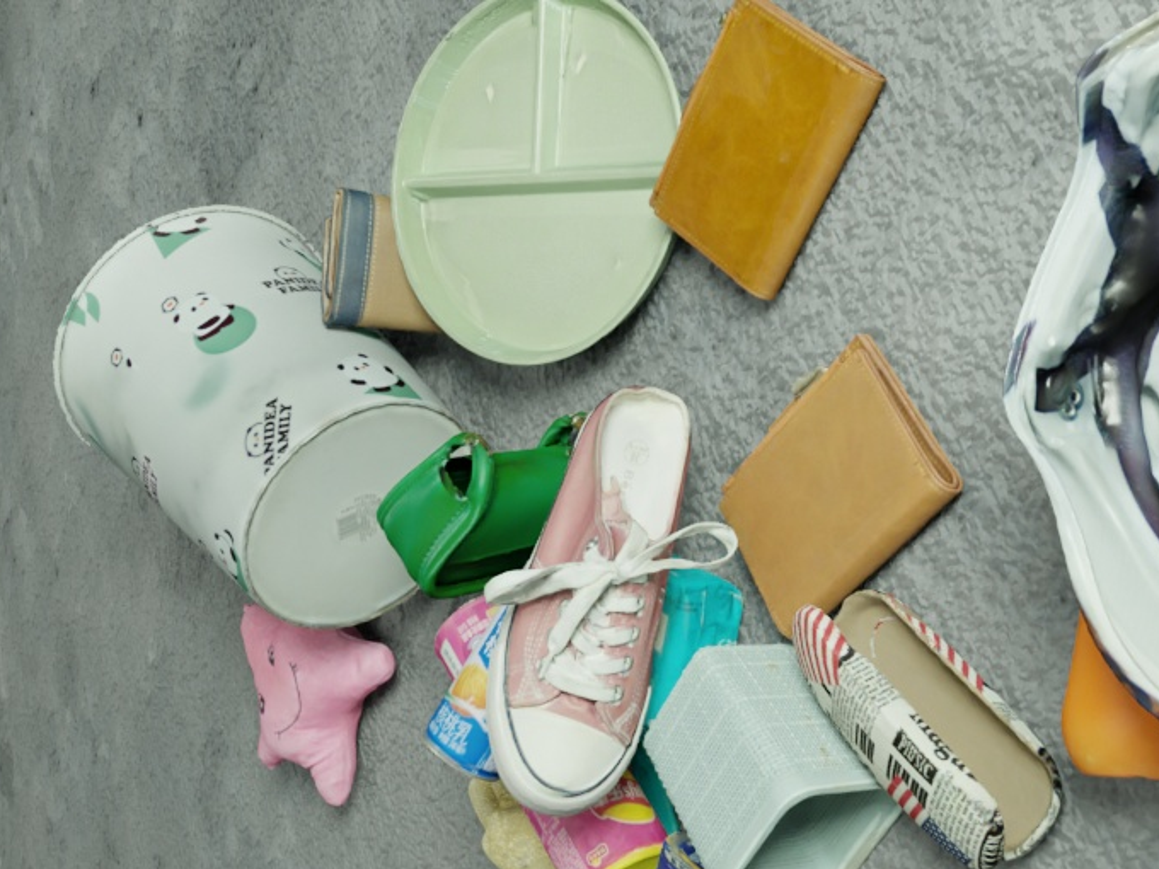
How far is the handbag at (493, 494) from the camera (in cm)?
97.6
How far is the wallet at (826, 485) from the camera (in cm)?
81.6
